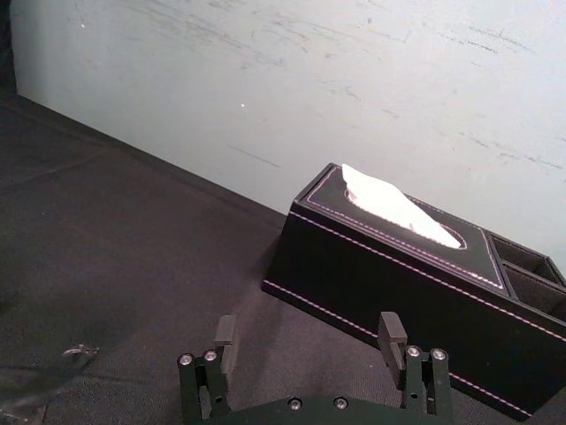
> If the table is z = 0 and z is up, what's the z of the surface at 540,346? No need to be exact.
About 7 centimeters
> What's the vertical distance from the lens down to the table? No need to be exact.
About 21 centimeters
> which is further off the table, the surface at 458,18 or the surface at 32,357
The surface at 458,18
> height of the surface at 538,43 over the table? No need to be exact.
About 29 centimeters
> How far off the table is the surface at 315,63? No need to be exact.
About 16 centimeters
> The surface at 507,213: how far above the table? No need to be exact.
About 5 centimeters
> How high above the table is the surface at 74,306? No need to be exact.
About 0 centimeters
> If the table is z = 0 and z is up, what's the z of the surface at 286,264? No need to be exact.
About 4 centimeters
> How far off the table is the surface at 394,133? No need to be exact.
About 10 centimeters
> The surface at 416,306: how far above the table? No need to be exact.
About 6 centimeters
